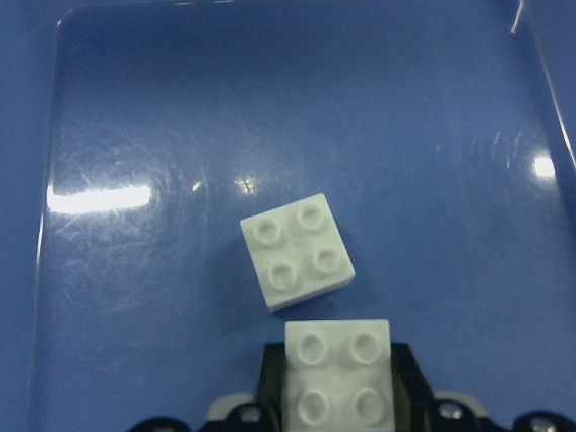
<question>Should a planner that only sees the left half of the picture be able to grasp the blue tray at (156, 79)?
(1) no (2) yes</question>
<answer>(2)</answer>
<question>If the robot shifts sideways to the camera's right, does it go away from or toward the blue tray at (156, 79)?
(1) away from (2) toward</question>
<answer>(1)</answer>
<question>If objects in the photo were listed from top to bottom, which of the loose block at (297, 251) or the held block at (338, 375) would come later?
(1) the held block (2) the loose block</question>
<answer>(1)</answer>
